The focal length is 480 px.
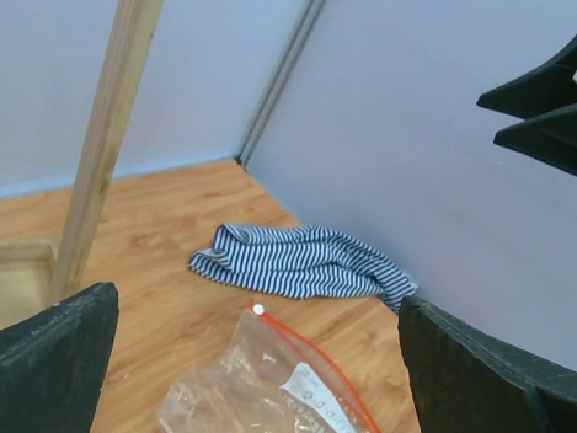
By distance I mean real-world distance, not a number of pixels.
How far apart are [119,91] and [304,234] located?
0.593 meters

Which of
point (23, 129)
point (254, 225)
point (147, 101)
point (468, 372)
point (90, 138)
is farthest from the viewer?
point (254, 225)

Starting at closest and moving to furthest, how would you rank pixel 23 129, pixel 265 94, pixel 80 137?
pixel 23 129
pixel 80 137
pixel 265 94

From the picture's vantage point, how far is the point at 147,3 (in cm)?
35.2

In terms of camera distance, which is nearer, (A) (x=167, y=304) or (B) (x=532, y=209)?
(A) (x=167, y=304)

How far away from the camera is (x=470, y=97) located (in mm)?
850

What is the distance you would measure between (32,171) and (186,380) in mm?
428

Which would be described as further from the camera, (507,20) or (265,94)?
(265,94)

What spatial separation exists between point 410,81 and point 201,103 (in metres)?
0.399

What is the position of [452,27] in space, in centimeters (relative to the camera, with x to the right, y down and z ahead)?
(27.7, -32.1, 84.5)

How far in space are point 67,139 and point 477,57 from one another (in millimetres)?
694

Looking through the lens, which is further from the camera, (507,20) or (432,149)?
(432,149)

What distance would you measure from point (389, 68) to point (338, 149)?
0.188m

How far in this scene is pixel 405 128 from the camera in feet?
3.046

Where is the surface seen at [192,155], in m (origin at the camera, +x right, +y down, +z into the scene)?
(-0.209, -0.131, 1.036)

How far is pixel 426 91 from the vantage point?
0.892 m

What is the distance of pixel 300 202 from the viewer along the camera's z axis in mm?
1106

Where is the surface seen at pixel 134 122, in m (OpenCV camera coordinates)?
(-0.275, -0.168, 0.848)

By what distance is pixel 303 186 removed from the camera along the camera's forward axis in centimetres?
109.2

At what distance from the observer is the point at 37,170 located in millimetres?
757

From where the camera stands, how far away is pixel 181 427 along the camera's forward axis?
54.3 centimetres

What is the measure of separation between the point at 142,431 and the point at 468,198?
668mm

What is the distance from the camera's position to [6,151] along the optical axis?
693 millimetres
